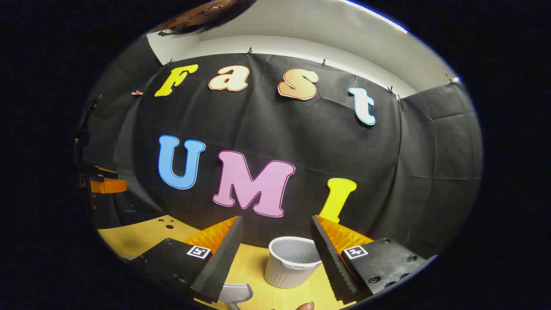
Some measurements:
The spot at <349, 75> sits 609 mm from the camera.
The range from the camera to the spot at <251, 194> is 633 mm.
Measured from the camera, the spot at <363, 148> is 615 mm away.
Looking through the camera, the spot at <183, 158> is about 569 mm away.
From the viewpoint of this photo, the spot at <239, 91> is 602 mm away.
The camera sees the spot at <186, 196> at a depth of 592 mm.
